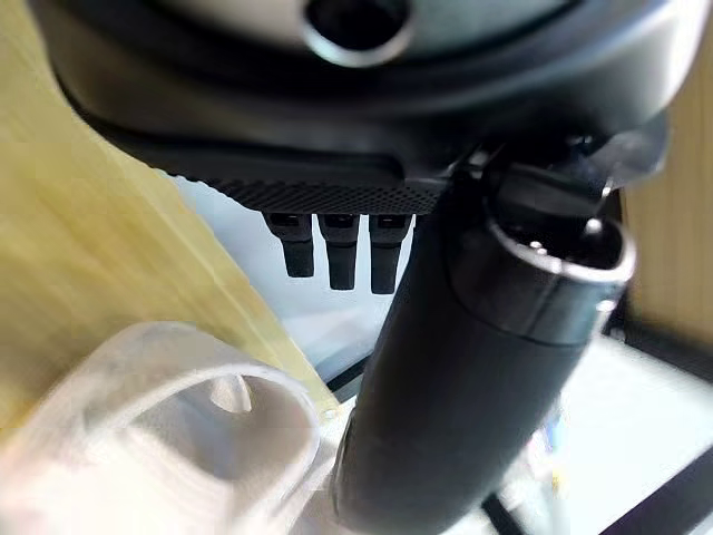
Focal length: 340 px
- Range to the spot at pixel 586,100?
- Roughly 0.045m from the viewpoint.
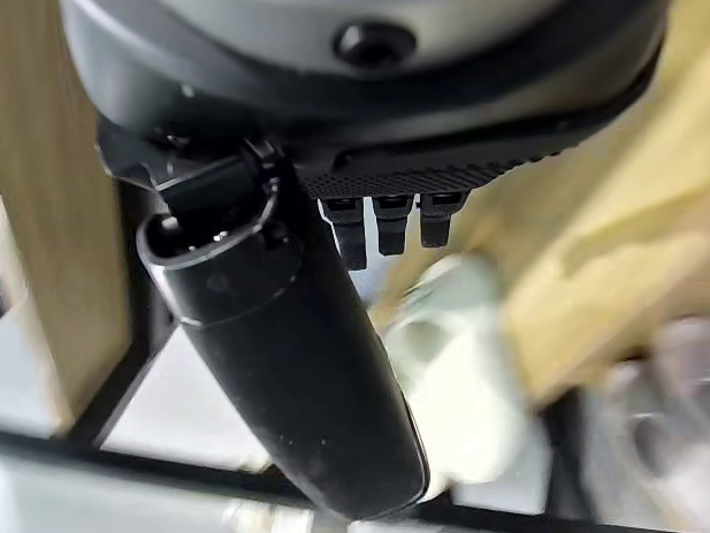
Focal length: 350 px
- Range to the spot at pixel 120,17?
- Roughly 0.041m from the viewpoint.
